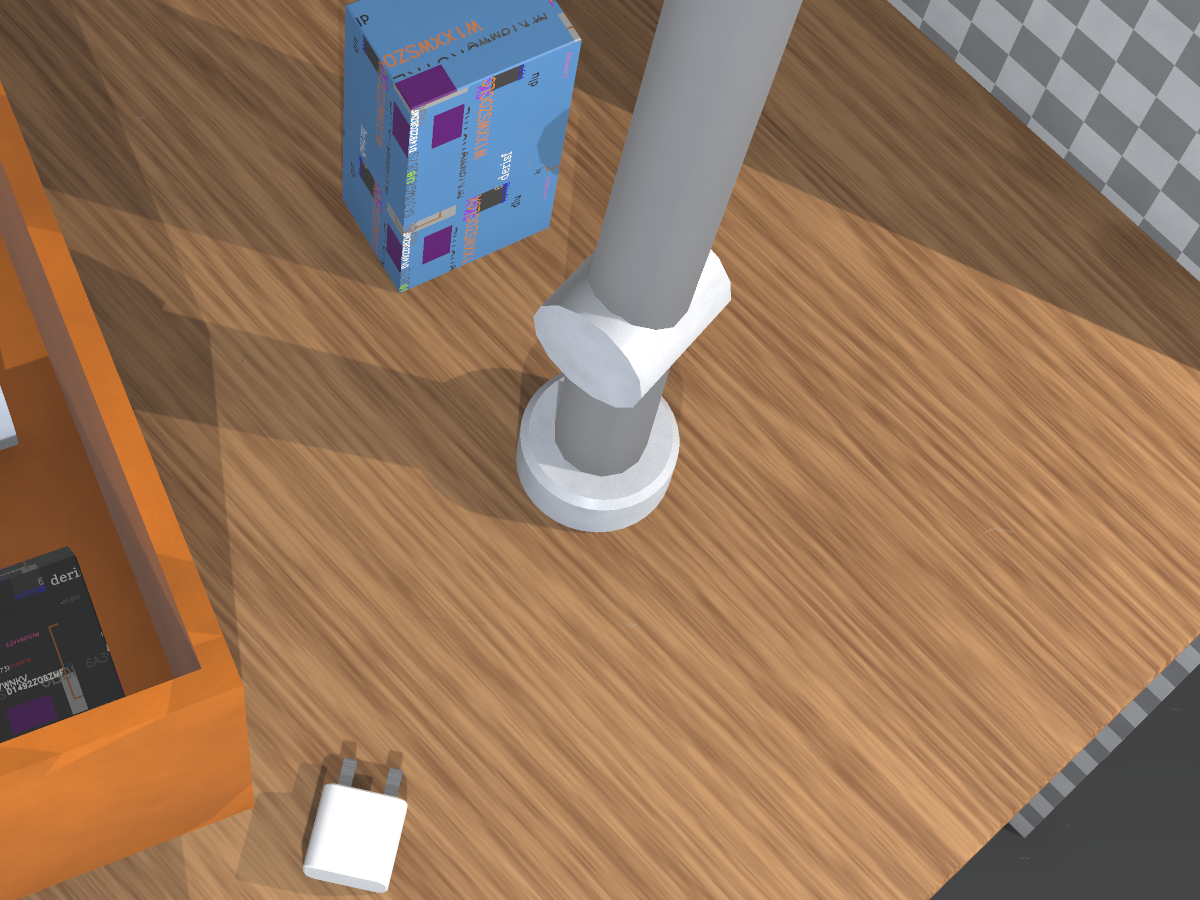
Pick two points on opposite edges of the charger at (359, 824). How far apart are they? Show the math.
True size ≈ 4.0 cm
Edges: (316, 814), (400, 834)
Apparent size = √((400 − 316)² + (834 − 814)²) = 86 px
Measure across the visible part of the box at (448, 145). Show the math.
True size ≈ 11.2 cm
Edges: (343, 144), (562, 147)
Apparent size = √((562 − 343)² + (147 − 144)²) = 219 px
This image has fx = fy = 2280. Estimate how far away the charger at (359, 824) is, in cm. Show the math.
Distance = focal length × true size ÷ apparent size = 2280 × 4.0 ÷ 86 = 106.0 cm
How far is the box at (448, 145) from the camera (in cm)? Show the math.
Distance = focal length × true size ÷ apparent size = 2280 × 11.2 ÷ 219 = 116.6 cm
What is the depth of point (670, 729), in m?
1.111
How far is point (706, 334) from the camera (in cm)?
120.8
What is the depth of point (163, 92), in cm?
123.5
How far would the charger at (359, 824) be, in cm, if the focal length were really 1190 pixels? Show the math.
Distance = focal length × true size ÷ apparent size = 1190 × 4.0 ÷ 86 = 55.3 cm
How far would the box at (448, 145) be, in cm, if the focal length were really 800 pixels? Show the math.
Distance = focal length × true size ÷ apparent size = 800 × 11.2 ÷ 219 = 40.9 cm
